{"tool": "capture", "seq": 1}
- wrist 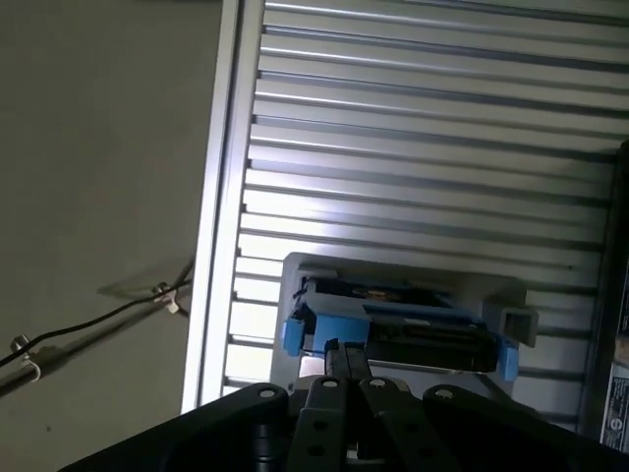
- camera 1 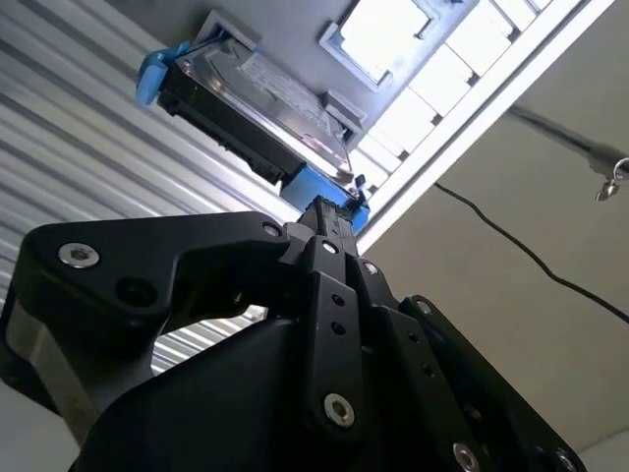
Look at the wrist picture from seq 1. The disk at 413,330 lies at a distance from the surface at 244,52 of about 0.28 m.
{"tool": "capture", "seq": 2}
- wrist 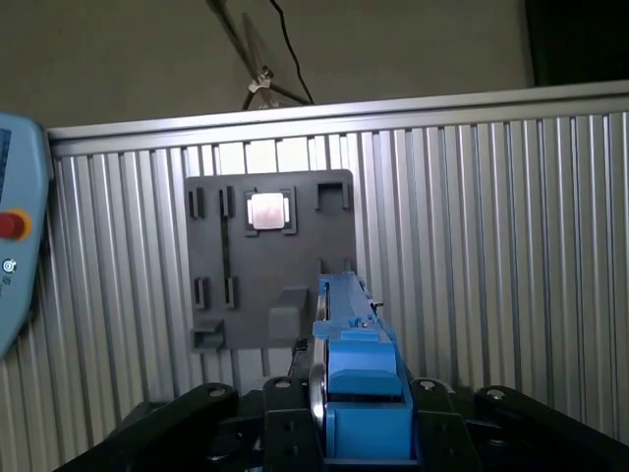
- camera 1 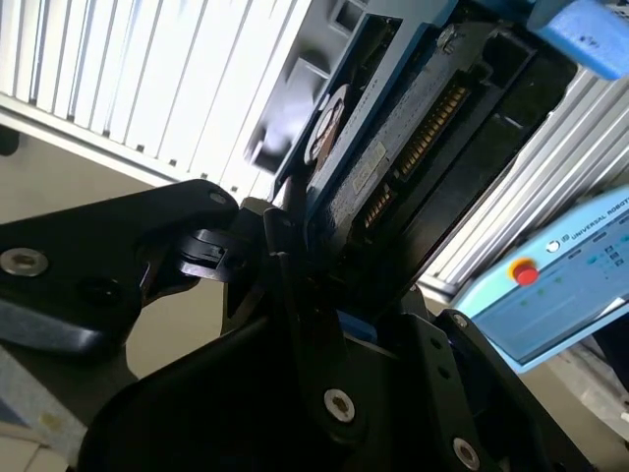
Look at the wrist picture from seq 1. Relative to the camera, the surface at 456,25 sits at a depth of 0.34 m.
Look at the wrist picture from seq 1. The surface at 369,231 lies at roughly 0.34 m from the camera.
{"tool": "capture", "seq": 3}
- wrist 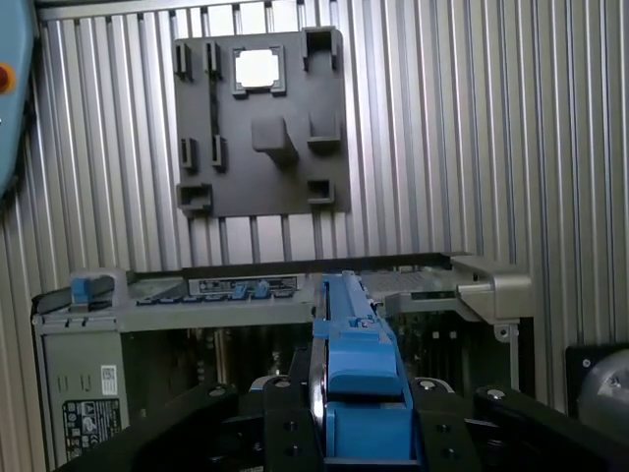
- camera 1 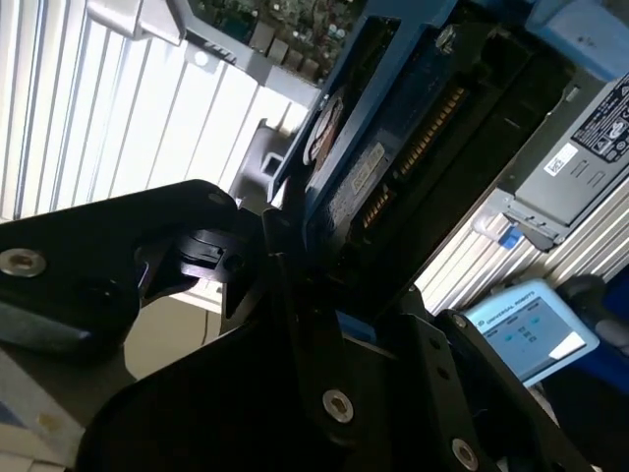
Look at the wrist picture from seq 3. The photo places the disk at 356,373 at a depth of 0.10 m.
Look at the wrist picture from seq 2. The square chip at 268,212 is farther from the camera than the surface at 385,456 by 0.37 m.
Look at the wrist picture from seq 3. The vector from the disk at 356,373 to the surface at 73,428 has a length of 0.34 m.
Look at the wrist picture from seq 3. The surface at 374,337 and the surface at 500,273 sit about 0.25 m from each other.
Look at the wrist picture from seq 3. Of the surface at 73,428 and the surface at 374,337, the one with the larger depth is the surface at 73,428.
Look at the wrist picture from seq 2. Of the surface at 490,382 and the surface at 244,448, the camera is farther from the surface at 490,382.
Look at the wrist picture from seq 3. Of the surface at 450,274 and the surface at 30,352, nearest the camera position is the surface at 450,274.
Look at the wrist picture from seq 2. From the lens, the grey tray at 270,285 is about 0.48 m away.
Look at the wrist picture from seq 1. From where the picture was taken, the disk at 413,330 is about 0.19 m away.
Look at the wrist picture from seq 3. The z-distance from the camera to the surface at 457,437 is 0.08 m.
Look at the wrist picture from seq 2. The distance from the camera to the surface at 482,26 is 1.23 m.
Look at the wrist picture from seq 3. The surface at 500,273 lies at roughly 0.31 m from the camera.
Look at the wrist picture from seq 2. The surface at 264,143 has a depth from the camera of 0.47 m.
